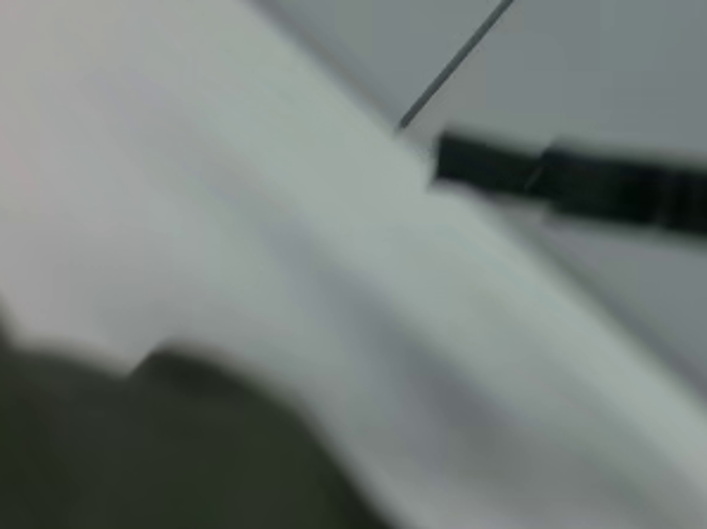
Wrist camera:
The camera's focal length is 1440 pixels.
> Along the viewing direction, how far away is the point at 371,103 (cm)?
86.2 cm.
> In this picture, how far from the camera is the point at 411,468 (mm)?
517 mm.
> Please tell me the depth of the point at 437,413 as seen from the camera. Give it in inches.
22.4 in.
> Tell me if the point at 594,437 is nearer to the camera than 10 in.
No.
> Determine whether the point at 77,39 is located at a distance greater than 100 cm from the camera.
No.
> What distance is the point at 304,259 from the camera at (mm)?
606 mm.
